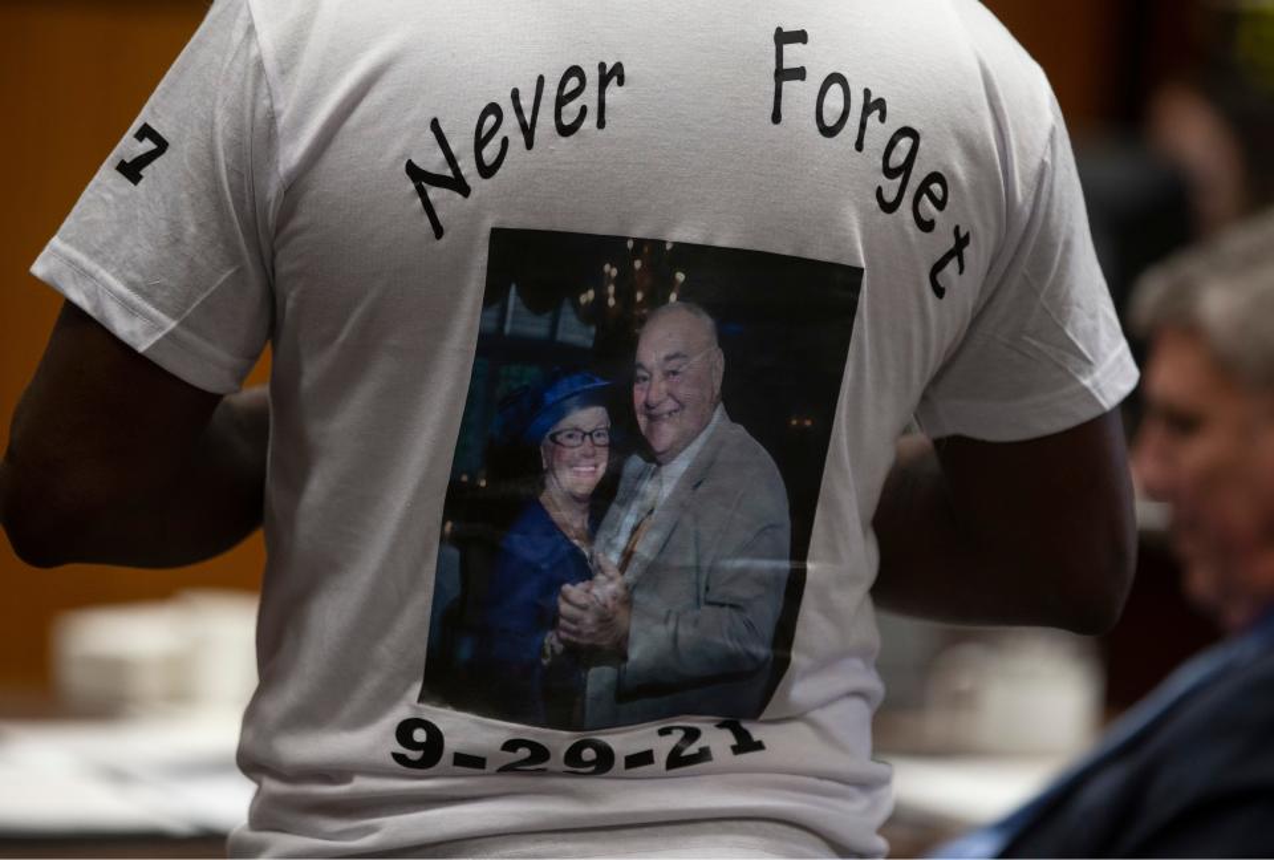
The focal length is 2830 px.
A string stretched from the point at (157, 344) to the printed photo on shirt near (635, 479) would measure 27 centimetres.
The camera is separated from the point at (920, 487) by 181 centimetres.
The point at (382, 658) and the point at (920, 487) are 42 centimetres apart.
The estimated depth of the printed photo on shirt near (635, 479) from the camera is 158 centimetres.
In this image, the depth of the point at (848, 443) is roughly 163 centimetres.
The distance between the lens and the point at (382, 658) is 156 centimetres.
The point at (157, 344) has a depth from the camera of 154 centimetres.
